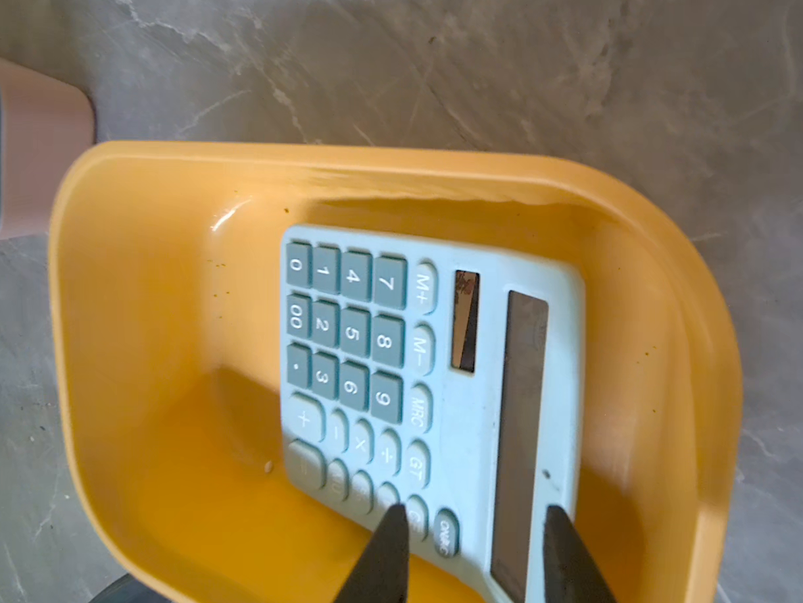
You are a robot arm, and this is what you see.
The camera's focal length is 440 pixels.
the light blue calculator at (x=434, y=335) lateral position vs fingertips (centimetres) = left by 1.2
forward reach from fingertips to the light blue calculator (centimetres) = 7.1
